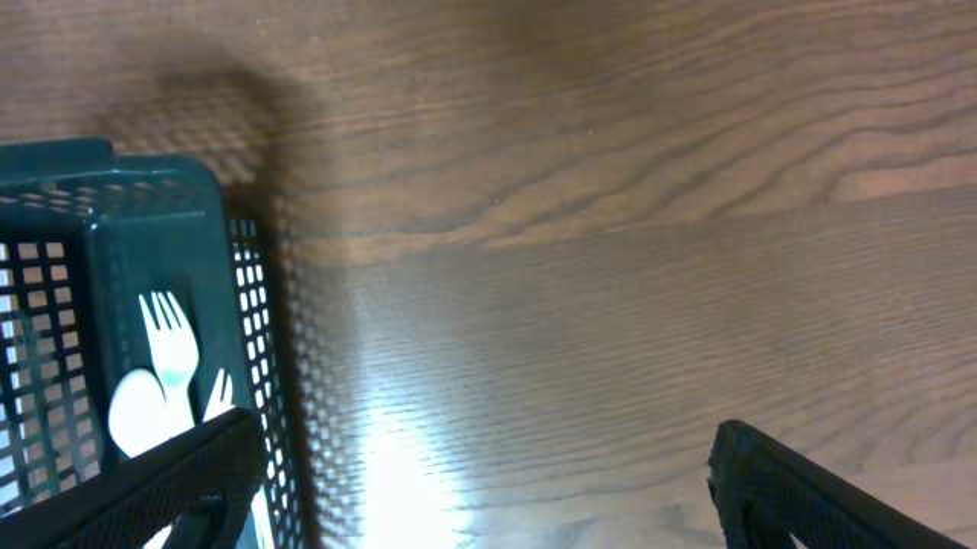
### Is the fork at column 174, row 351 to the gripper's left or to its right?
left

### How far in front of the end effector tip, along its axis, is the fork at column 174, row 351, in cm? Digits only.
16.5

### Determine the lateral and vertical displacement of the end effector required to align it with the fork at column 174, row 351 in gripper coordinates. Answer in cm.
left by 17.9 / down by 8.8

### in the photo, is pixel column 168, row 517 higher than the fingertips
no

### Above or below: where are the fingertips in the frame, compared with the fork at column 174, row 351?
below

